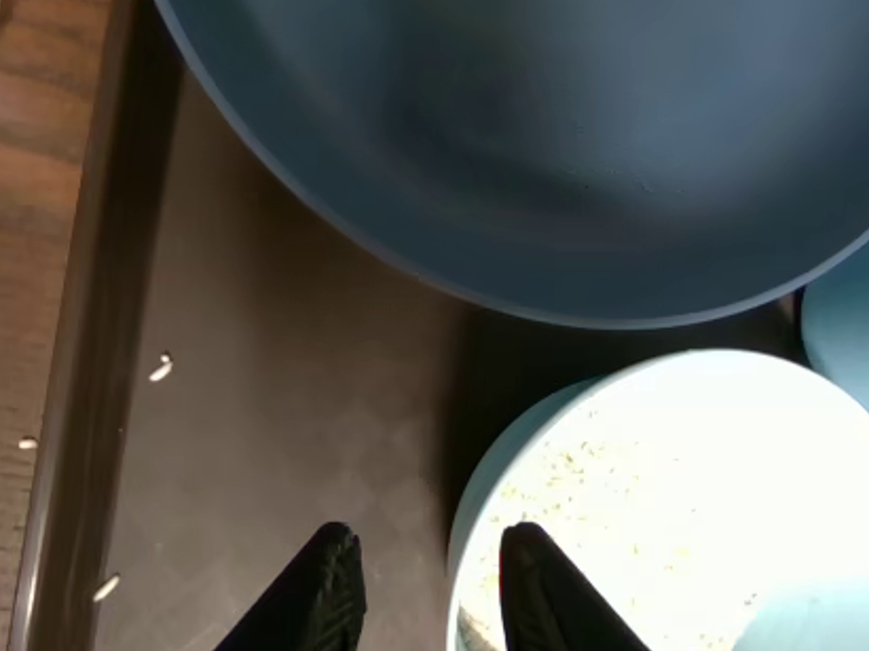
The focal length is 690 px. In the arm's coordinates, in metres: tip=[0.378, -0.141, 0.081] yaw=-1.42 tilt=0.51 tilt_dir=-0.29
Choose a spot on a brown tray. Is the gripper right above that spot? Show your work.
Brown tray: at (337, 400)
Spot straight below the gripper: (341, 442)
Gap right in the picture ≈ -0.001 m
Gap up in the picture ≈ 0.011 m
Picture right, in the arm's axes = (cos(yaw), sin(yaw)) = (cos(-1.42), sin(-1.42)) = (0.150, -0.989)
Picture up, in the arm's axes = (-sin(yaw), cos(yaw)) = (0.989, 0.150)
Move = gap right × picture right + gap up × picture up = -0.001 × (0.150, -0.989) + 0.011 × (0.989, 0.150) = (0.011, 0.003) m
New position = tip + move = (0.378, -0.141) + (0.011, 0.003) = (0.389, -0.138) m
Distance to move = √(0.011² + 0.003²) = 0.011 m
Lined up (within 0.02 m)? 0.011 < 0.02, so yes
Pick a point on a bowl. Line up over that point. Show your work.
Bowl: at (810, 493)
Spot straight below the gripper: (341, 442)
Gap right in the picture ≈ 0.118 m
Gap up in the picture ≈ -0.011 m
Picture right, in the arm's axes = (cos(yaw), sin(yaw)) = (cos(-1.42), sin(-1.42)) = (0.150, -0.989)
Picture up, in the arm's axes = (-sin(yaw), cos(yaw)) = (0.989, 0.150)
Move = gap right × picture right + gap up × picture up = 0.118 × (0.150, -0.989) + (-0.011) × (0.989, 0.150) = (0.007, -0.118) m
New position = tip + move = (0.378, -0.141) + (0.007, -0.118) = (0.385, -0.259) m
Distance to move = √(0.007² + (-0.118)²) = 0.118 m
Lined up before the move (within 0.02 m)? 0.118 ≥ 0.02, so no
